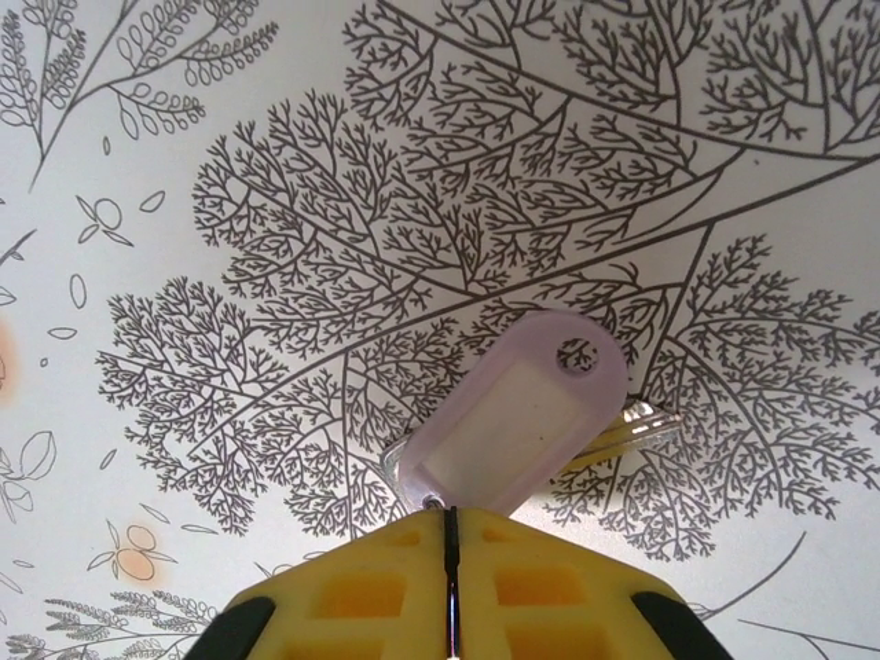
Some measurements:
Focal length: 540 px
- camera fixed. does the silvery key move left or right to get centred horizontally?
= left
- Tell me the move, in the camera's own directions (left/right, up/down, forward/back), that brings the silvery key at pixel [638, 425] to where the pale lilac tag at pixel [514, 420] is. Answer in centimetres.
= 2 left, 0 up, 0 forward
